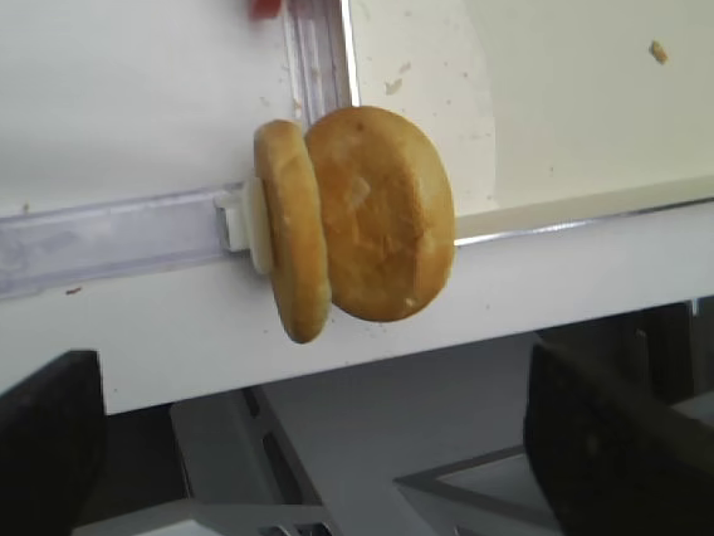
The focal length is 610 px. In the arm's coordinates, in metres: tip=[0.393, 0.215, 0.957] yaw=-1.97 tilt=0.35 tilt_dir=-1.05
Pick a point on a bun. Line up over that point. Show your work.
Bun: at (382, 180)
Where the gripper would land: (228, 270)
Error right in the picture ≈ 0.054 m
Error up in the picture ≈ 0.042 m
Picture right, in the arm's axes = (cos(yaw), sin(yaw)) = (cos(-1.97), sin(-1.97)) = (-0.389, -0.921)
Picture up, in the arm's axes = (-sin(yaw), cos(yaw)) = (0.921, -0.389)
Move = error right * picture right + error up * picture up = 0.054 * (-0.389, -0.921) + 0.042 * (0.921, -0.389) = (0.018, -0.066) m
New position = tip + move = (0.393, 0.215) + (0.018, -0.066) = (0.411, 0.149) m
Distance to move = sqrt(0.018^2 + (-0.066)^2) = 0.068 m
Lined up before moving (within 0.02 m)? 0.068 >= 0.02, so no
